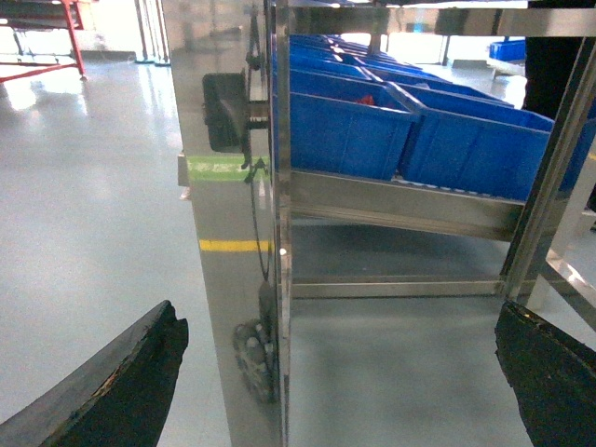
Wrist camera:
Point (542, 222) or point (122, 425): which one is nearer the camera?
point (122, 425)
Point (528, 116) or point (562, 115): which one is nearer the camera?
point (562, 115)
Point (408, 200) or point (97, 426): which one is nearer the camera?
point (97, 426)
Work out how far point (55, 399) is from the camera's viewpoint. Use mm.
65 mm
